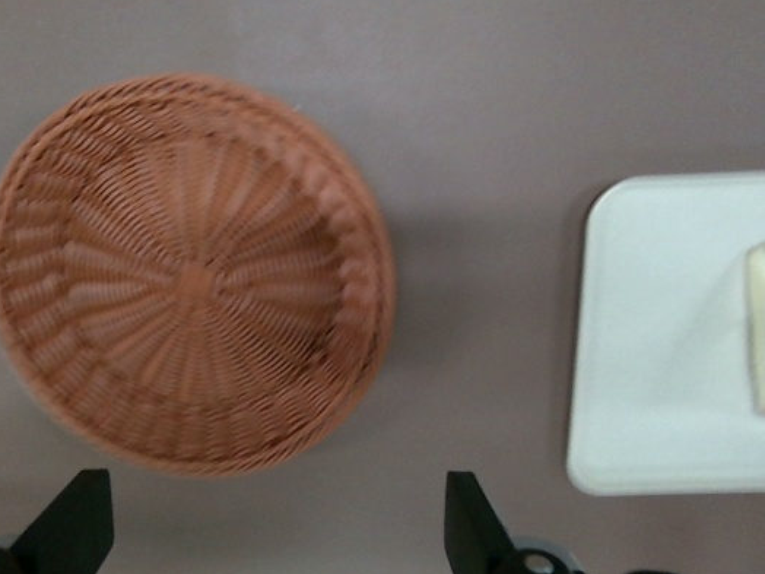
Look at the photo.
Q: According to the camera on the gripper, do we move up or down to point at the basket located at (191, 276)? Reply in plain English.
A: Go up.
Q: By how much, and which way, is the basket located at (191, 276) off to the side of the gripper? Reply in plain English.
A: My estimate is 9.0 cm to the left.
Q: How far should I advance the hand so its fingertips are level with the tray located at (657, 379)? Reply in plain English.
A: 29.1 cm.
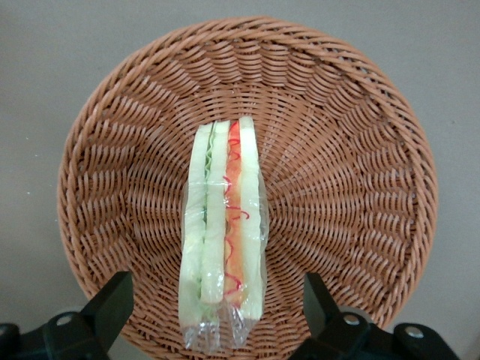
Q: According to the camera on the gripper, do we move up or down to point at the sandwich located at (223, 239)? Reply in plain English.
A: Go up.
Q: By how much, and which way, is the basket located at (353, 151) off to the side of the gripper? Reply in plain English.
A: My estimate is 11.1 cm to the right.
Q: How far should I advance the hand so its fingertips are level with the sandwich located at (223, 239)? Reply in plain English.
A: 1.5 cm.
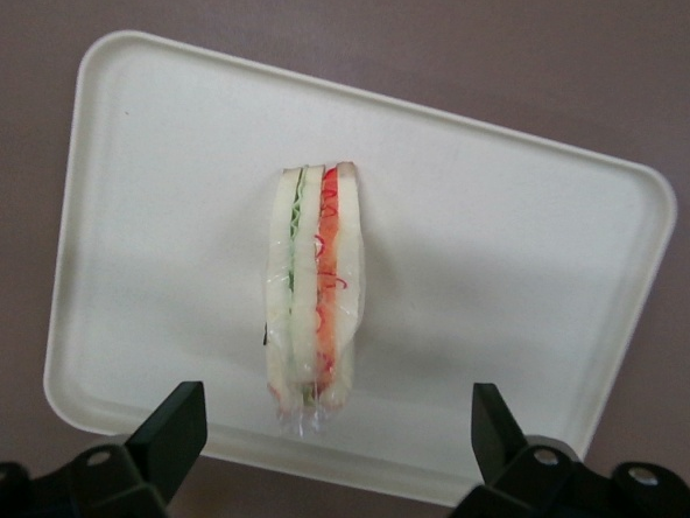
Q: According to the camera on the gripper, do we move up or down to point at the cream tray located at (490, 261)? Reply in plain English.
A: Go up.
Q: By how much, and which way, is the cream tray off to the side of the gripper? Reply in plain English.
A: My estimate is 8.9 cm to the right.
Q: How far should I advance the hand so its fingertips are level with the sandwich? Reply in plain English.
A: 7.3 cm.
